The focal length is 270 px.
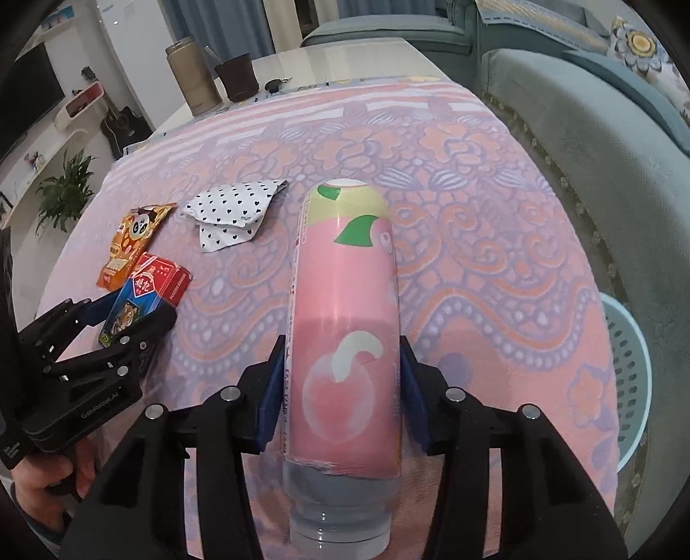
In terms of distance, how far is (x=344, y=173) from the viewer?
0.674 feet

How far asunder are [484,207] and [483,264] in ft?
0.166

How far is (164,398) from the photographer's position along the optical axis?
13.0 cm

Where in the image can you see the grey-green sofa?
(582,129)

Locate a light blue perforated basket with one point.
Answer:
(630, 380)

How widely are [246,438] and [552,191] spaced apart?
26.1cm

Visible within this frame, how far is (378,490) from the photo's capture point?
7.6cm

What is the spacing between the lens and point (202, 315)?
157 mm

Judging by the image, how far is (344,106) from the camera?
0.911ft

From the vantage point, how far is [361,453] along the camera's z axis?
0.076m

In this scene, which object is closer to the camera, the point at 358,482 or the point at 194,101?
the point at 358,482

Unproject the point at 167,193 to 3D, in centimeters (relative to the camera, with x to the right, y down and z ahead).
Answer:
(-21.4, -10.3, 25.4)

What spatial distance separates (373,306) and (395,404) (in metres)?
0.038

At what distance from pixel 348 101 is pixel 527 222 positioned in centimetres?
25.8

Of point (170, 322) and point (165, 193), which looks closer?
point (170, 322)

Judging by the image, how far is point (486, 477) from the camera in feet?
0.139

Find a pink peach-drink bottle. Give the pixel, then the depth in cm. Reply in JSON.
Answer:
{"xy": [346, 280], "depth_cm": 10.0}

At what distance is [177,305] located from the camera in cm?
16.4

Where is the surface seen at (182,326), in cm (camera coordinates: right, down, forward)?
(-11.1, 3.2, 15.5)

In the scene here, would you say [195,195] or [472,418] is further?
[195,195]
